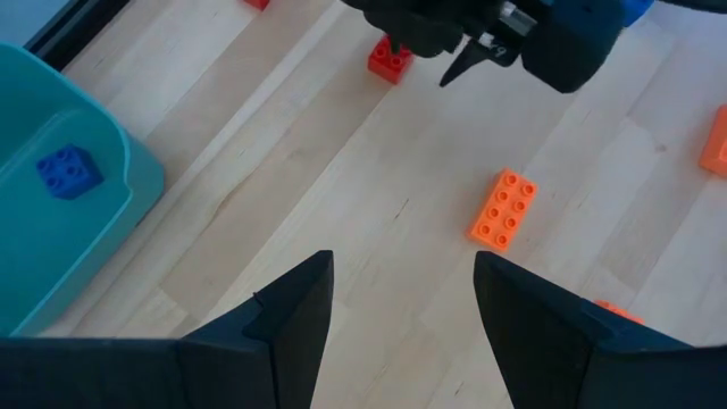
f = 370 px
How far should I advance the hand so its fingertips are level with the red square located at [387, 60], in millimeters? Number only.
250
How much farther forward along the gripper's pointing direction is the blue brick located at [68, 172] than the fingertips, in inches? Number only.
7.3
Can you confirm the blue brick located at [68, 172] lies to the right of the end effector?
no
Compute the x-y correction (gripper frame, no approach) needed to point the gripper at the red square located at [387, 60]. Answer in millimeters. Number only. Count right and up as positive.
(7, 67)
